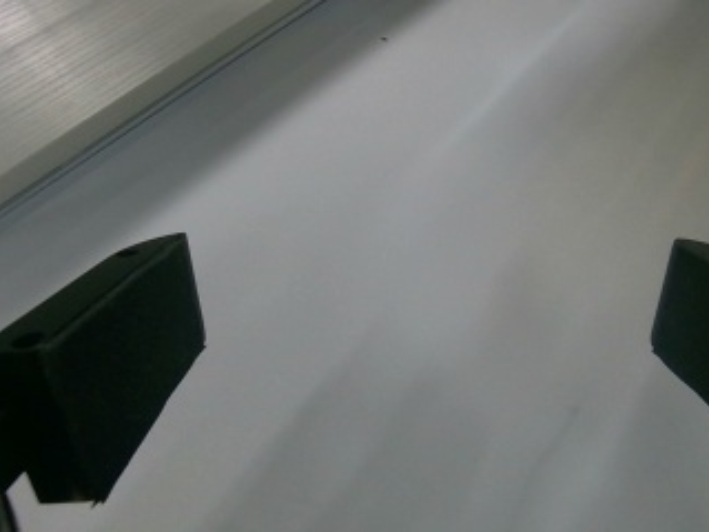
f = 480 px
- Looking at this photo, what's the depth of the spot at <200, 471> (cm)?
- 13.1 centimeters
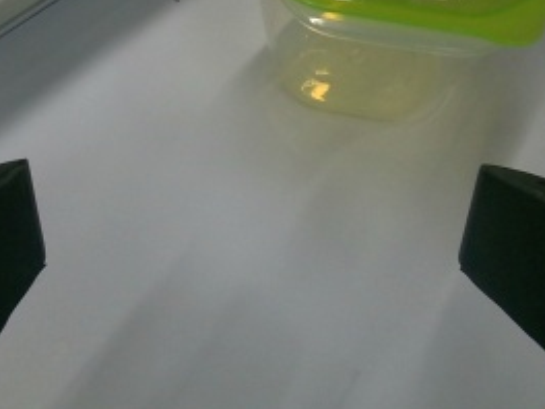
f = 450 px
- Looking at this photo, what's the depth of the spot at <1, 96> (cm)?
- 16.8 centimeters
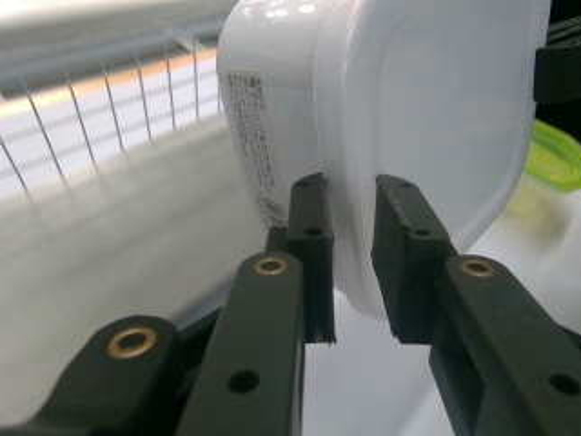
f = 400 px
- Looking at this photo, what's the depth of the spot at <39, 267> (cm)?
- 26.8 centimeters
